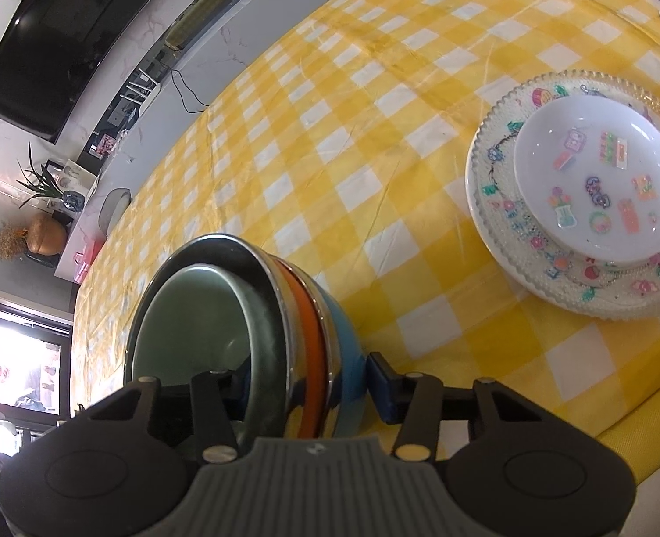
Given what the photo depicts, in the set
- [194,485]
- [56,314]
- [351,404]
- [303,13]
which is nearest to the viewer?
[194,485]

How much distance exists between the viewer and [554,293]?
121 millimetres

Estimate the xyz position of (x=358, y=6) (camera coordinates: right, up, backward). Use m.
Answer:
(0.040, 0.340, -0.326)

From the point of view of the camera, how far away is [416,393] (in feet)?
0.274

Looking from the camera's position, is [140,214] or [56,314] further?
[56,314]

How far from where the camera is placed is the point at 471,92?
0.194 metres

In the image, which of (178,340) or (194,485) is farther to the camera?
(178,340)

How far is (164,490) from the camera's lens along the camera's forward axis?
0.041m

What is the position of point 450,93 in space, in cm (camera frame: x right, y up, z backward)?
(8.9, 12.8, -20.5)

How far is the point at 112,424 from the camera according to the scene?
5.5 centimetres

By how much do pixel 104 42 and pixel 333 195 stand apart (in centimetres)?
420.7

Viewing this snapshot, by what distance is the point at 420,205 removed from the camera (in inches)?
7.59

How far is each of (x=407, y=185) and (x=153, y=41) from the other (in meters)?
1.845

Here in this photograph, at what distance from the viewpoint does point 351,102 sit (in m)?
0.262

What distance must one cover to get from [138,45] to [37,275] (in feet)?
6.438

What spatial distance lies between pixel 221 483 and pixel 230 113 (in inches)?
17.84

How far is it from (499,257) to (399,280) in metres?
0.061

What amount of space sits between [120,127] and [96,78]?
0.376 meters

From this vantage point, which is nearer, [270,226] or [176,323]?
[176,323]

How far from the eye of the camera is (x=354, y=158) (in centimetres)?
23.7

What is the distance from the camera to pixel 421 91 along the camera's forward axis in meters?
0.222

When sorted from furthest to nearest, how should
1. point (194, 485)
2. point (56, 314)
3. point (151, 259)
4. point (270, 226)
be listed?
point (56, 314) → point (151, 259) → point (270, 226) → point (194, 485)

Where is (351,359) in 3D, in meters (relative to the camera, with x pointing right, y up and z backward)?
(0.008, -0.033, -0.118)
